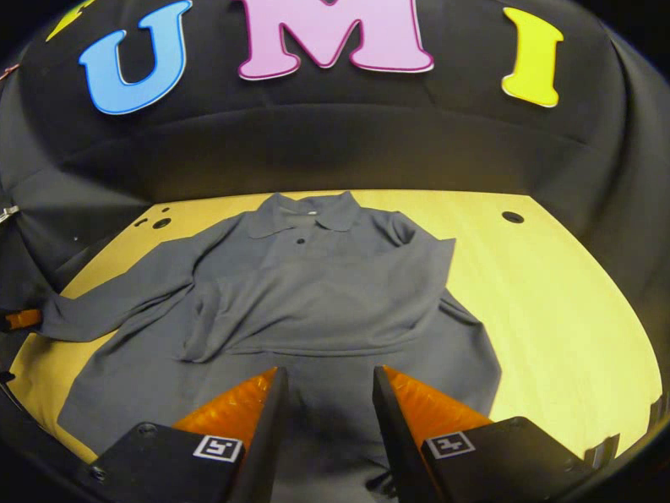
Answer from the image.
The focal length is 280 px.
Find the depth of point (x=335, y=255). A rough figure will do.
approximately 440 mm

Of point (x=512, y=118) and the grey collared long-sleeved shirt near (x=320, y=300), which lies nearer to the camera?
the grey collared long-sleeved shirt near (x=320, y=300)

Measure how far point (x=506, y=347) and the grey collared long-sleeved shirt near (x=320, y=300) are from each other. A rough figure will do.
approximately 244 mm

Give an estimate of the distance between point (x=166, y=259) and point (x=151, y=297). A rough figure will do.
approximately 120 mm

